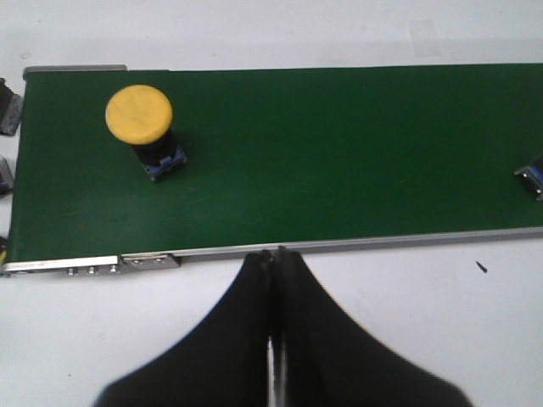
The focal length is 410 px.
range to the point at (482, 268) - 38.5cm
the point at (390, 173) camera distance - 32.9cm
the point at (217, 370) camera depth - 6.3cm
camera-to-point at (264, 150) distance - 32.5cm
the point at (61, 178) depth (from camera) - 30.4cm
